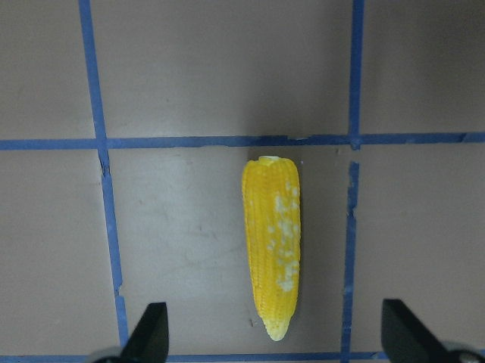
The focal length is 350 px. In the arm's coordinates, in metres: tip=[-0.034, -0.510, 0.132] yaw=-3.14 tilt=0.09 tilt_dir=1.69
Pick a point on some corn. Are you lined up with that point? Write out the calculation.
Corn: at (270, 178)
Spot straight below the gripper: (258, 215)
Error right in the image: about 0.010 m
Error up in the image: about 0.032 m
Image right, in the arm's axes = (cos(yaw), sin(yaw)) = (cos(-3.14), sin(-3.14)) = (-1.000, -0.002)
Image up, in the arm's axes = (-sin(yaw), cos(yaw)) = (0.002, -1.000)
Move = error right * image right + error up * image up = 0.010 * (-1.000, -0.002) + 0.032 * (0.002, -1.000) = (-0.010, -0.032) m
Goal = tip + move = (-0.034, -0.510) + (-0.010, -0.032) = (-0.044, -0.542) m
Distance to move = sqrt((-0.010)^2 + (-0.032)^2) = 0.034 m
Lined up (within 0.02 m)? 0.034 >= 0.02, so no
